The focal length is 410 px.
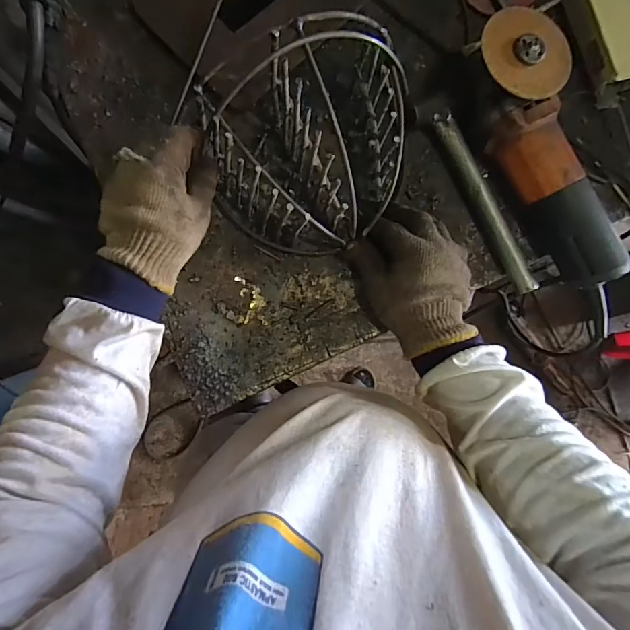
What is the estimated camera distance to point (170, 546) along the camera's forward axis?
215mm

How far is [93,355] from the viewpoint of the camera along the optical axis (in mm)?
301

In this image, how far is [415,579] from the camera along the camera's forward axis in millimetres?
220

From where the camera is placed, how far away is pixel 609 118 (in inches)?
19.55

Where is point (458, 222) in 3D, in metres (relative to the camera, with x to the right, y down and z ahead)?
(0.162, -0.106, 0.467)

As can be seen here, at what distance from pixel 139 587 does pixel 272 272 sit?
29.2 cm

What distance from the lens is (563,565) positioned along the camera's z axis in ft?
0.962

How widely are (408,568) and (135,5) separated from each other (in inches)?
21.79

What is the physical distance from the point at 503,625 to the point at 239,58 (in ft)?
1.668

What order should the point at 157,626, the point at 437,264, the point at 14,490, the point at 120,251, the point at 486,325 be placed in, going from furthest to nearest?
the point at 486,325, the point at 437,264, the point at 120,251, the point at 14,490, the point at 157,626

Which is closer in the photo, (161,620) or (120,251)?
(161,620)

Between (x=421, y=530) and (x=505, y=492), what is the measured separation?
0.114 meters

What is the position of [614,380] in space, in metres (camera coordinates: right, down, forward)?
(1.007, 0.217, 1.428)

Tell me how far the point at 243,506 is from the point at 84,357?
0.167 m

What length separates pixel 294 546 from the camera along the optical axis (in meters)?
0.215

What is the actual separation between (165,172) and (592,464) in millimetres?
389

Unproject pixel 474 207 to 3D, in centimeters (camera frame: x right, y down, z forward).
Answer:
(17.5, -12.0, 45.5)

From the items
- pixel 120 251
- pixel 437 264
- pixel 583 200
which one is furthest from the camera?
pixel 583 200

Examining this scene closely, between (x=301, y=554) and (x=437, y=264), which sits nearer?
(x=301, y=554)

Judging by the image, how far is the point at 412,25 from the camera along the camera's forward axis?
1.598 feet

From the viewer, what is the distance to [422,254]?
1.246 ft

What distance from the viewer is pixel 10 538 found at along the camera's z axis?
23.9cm
